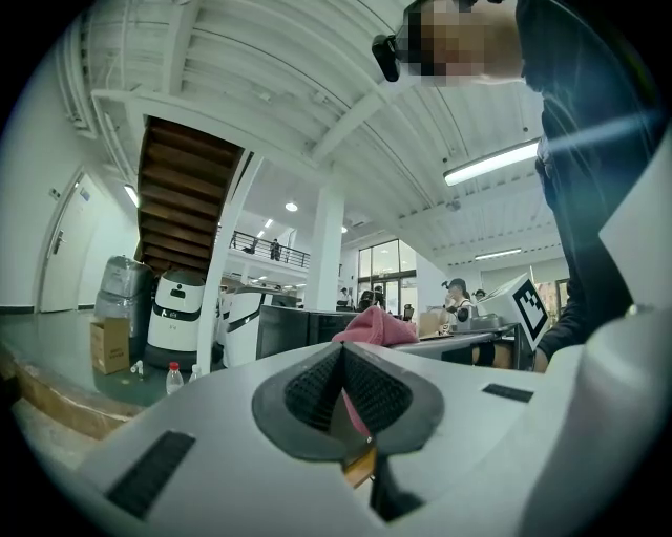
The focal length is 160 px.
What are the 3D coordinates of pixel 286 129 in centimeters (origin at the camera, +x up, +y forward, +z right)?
(144.4, 136.3, -56.1)

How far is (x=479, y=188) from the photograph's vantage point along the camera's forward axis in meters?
1.740

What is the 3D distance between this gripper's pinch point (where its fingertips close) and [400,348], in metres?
0.052

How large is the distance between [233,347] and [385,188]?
2712 millimetres

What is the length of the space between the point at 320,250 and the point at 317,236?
0.202 m

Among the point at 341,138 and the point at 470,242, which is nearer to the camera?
the point at 341,138

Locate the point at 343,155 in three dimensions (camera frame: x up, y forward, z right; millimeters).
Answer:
(1305, 1707, 66)

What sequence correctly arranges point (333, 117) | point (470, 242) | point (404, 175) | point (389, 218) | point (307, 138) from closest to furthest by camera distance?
point (333, 117)
point (307, 138)
point (404, 175)
point (389, 218)
point (470, 242)

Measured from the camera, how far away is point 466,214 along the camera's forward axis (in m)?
2.390

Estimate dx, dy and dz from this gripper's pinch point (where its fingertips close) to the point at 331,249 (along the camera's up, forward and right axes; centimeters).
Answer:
(19.7, 145.0, -7.8)

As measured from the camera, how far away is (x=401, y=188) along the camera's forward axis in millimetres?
2119

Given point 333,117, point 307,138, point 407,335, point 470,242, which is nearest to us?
point 407,335

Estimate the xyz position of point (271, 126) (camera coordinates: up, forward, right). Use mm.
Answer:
(1414, 1259, -688)

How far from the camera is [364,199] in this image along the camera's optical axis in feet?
7.010

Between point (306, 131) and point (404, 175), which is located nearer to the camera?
point (306, 131)

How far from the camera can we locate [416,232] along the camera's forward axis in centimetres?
322.3

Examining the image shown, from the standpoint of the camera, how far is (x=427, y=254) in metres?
3.774

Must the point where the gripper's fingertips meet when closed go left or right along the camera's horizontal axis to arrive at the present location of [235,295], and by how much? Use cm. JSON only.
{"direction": "left", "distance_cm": 105.0}

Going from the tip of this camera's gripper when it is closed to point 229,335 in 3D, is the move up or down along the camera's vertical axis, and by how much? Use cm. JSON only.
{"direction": "down", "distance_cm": 63.7}

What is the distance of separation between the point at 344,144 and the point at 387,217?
138.0 cm

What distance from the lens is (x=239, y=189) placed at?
126.6 centimetres

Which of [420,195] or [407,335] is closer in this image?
[407,335]

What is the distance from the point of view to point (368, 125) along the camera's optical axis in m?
1.294

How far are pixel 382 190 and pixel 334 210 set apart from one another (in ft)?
3.390

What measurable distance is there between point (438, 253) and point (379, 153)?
3.338 m

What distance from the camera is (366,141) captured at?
147.7cm

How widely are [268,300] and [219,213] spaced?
1466 mm
